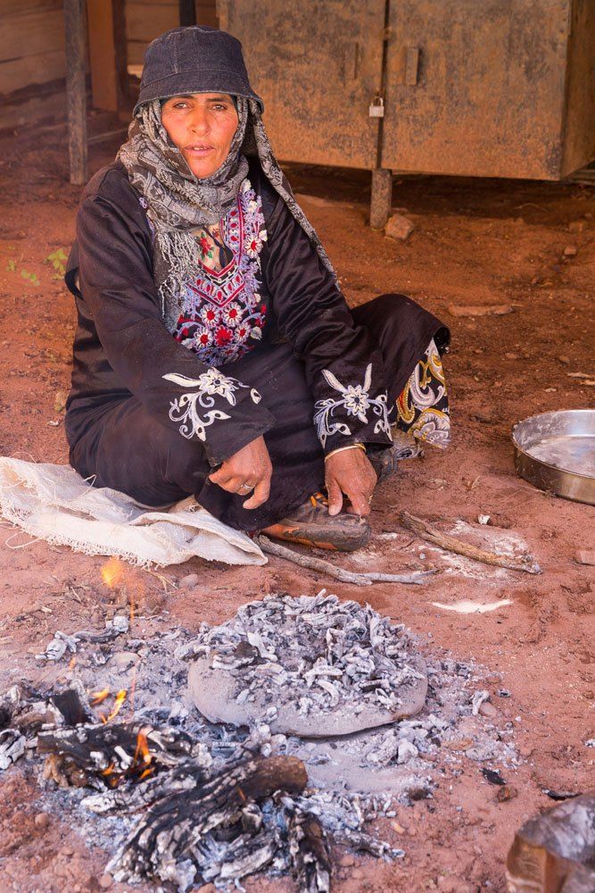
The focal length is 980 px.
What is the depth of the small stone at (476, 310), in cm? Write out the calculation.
Opposite edges: (448, 311), (512, 311)
True span ≈ 35.0 cm
Span in pixels = 512 - 448 = 64 px
Depth = focal length * true span / span in pixels = 980 * 35.0 / 64 = 535.9 cm
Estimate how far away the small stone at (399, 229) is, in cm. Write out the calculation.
Opposite edges: (386, 222), (412, 233)
True span ≈ 17.7 cm
Span in pixels = sqrt((412 - 386)^2 + (233 - 222)^2) = 28 px
Depth = focal length * true span / span in pixels = 980 * 17.7 / 28 = 619.5 cm
